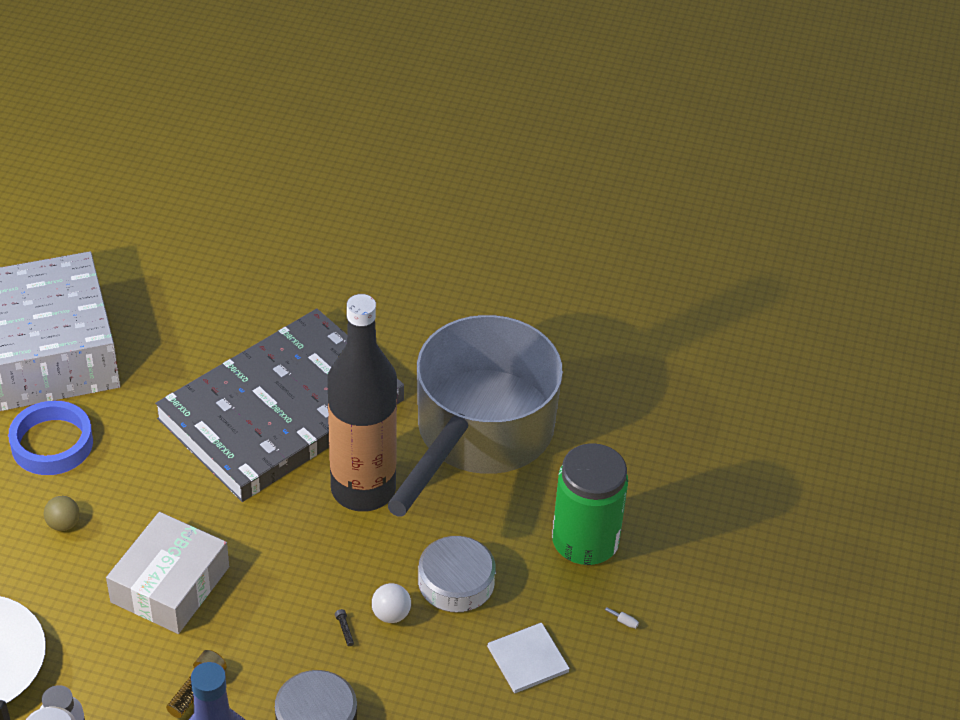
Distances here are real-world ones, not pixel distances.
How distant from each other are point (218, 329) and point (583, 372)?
0.46m

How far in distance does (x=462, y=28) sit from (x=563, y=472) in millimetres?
969

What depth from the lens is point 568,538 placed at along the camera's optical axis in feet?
6.94

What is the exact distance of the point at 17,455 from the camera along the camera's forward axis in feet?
7.21

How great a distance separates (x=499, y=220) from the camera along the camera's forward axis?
2.53m

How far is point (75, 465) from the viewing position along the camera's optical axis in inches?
87.03

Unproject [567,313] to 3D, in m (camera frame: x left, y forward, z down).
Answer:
(-0.111, 2.414, -0.059)

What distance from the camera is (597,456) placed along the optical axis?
2.08 metres

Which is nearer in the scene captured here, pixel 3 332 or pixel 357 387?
pixel 357 387

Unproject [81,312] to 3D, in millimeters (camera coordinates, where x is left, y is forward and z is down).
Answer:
(477, 2273, -57)

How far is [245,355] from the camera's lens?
230.5cm

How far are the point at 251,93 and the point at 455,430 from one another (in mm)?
769

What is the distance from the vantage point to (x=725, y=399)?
232.4 centimetres

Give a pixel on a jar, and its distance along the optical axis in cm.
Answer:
(590, 504), 205.9 cm

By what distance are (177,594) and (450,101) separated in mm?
943

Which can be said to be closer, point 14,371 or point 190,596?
point 190,596

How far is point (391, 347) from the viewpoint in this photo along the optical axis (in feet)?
7.75

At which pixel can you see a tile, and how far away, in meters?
(528, 657), 2.048 meters

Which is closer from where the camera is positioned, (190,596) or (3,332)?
(190,596)
